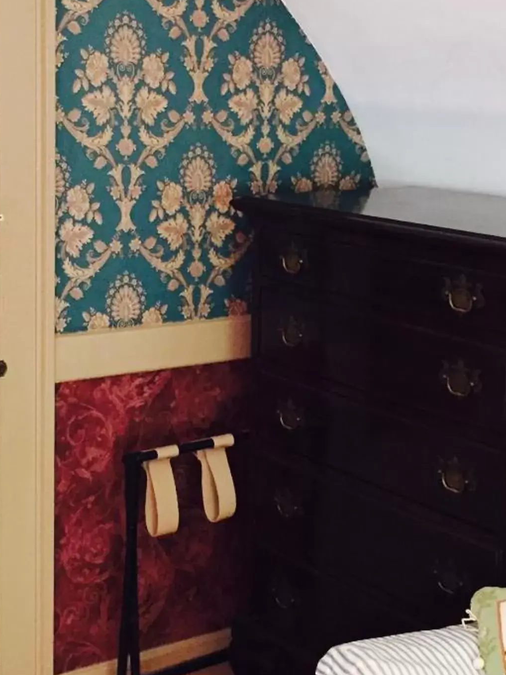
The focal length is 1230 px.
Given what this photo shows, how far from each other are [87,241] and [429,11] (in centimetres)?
92

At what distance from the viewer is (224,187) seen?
3033 millimetres

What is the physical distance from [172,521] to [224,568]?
412 millimetres

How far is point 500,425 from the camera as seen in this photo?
7.69 feet

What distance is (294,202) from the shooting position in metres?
2.78

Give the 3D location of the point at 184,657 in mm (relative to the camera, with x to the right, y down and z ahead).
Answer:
(-177, 825, 3186)

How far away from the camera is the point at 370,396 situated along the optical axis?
2.64 meters

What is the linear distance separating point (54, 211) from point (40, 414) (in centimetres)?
46

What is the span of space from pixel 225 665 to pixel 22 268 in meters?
1.23

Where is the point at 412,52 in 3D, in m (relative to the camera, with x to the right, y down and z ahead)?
(0.37, -0.66, 2.86)

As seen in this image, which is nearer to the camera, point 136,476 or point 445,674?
point 445,674

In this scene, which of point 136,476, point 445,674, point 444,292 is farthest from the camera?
point 136,476

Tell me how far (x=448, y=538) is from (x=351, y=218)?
68 centimetres

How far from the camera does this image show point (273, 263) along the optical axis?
2868 mm

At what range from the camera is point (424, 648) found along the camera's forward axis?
2.05 m

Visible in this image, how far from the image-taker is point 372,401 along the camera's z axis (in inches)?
104

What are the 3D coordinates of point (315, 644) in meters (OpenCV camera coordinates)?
(0.14, 0.71, 2.86)

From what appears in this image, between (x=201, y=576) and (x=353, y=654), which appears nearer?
(x=353, y=654)

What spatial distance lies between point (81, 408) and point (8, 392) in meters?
0.21

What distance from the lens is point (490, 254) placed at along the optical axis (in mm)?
2295

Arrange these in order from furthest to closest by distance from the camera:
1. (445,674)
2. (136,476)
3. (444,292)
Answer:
1. (136,476)
2. (444,292)
3. (445,674)

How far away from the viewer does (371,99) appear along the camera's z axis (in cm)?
313

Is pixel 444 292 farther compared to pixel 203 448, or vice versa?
pixel 203 448
